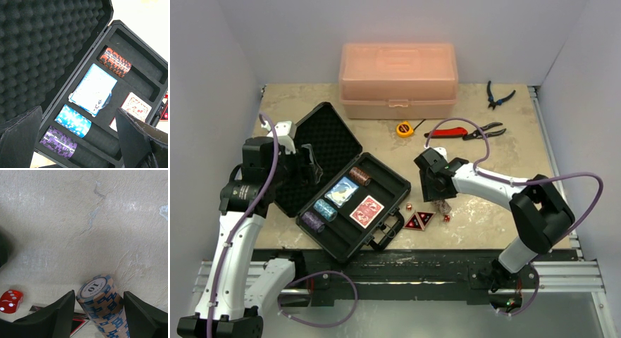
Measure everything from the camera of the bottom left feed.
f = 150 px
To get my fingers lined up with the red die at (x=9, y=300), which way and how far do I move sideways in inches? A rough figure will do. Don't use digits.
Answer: Four inches left.
